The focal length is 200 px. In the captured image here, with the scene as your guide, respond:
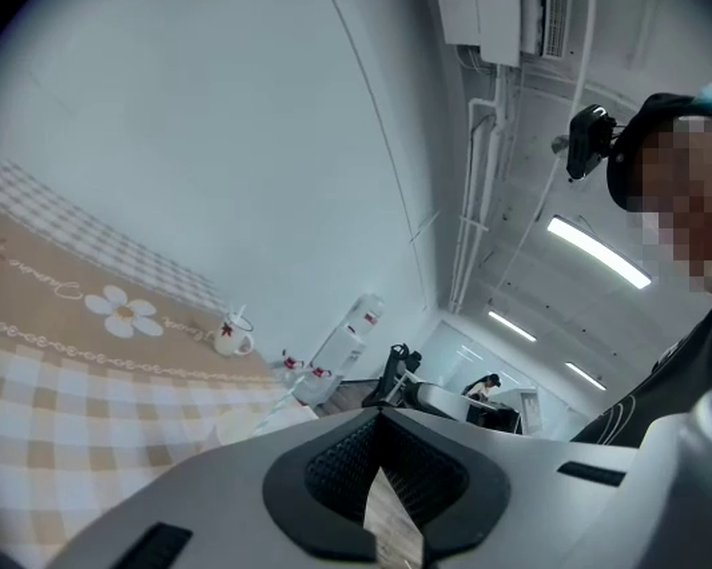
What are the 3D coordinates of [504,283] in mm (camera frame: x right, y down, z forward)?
(2442, -57, 2836)

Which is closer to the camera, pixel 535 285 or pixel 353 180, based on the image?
pixel 353 180

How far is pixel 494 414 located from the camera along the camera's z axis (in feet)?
0.523

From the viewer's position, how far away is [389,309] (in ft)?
7.530

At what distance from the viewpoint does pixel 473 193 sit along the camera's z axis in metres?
1.477

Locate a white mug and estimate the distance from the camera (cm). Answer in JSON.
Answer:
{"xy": [231, 335], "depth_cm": 42.8}

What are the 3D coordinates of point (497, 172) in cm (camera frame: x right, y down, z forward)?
(111.5, -94.3, 131.9)

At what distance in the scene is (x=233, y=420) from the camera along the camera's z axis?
0.924ft

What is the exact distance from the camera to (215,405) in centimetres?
28.7

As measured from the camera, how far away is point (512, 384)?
2.787 m

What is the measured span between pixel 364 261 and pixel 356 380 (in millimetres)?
1873

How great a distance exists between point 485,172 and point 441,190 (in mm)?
542

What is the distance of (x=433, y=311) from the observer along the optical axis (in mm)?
3491

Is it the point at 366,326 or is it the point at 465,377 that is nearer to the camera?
the point at 366,326

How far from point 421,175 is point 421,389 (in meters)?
1.748

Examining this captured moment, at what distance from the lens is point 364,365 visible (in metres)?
2.598

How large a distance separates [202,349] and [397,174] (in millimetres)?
1484

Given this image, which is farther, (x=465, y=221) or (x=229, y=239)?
(x=465, y=221)
